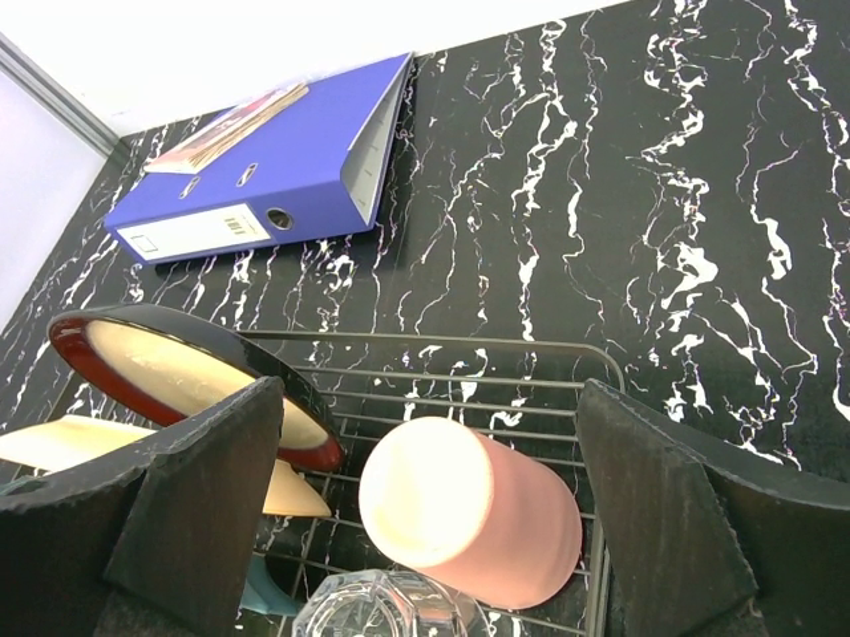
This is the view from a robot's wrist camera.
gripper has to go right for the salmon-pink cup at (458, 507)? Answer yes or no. Yes.
